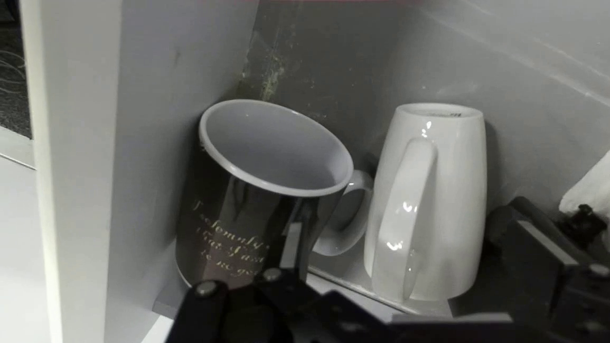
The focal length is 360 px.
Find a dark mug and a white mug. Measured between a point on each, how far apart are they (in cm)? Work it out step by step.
Dark mug: at (226, 232), depth ≈ 18.8 cm
White mug: at (444, 201), depth ≈ 18.6 cm
Offset in the image plane ≈ 11.4 cm
Depth offset = 18.8 - 18.6 = 0.2 cm
Straight-line distance = √(offset in the image plane² + depth offset²) = √(11.4² + 0.2²) = 11.4 cm
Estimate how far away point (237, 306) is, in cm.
10.8
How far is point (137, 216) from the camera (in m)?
0.171
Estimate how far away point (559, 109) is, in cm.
21.0
